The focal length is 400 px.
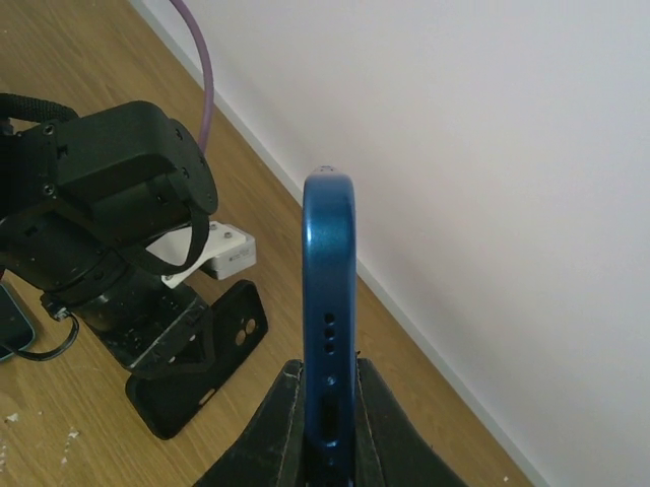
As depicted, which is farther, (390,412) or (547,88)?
(547,88)

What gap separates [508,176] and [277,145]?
0.33m

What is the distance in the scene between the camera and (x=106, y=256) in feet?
0.78

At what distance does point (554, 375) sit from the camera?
470 mm

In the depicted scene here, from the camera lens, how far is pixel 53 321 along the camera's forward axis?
34.9cm

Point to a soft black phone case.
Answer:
(219, 351)

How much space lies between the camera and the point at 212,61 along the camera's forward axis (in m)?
0.60

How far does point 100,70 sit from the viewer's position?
51.8cm

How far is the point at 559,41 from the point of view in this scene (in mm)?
330

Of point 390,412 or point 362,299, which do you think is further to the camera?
point 362,299

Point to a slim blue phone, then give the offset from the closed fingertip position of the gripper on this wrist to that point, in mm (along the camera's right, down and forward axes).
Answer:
(329, 294), offset (0, -25, -31)

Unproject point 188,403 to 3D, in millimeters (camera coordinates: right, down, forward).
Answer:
(-127, 145, 363)

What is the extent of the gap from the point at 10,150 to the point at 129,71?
16.22 inches

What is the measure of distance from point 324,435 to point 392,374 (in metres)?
0.46

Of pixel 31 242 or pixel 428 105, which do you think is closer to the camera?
pixel 31 242

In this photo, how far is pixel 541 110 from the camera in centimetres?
36.0

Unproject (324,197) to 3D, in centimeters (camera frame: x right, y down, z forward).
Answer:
(0.0, -0.8, 6.7)

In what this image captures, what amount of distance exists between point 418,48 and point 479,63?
66mm

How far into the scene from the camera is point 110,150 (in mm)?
185
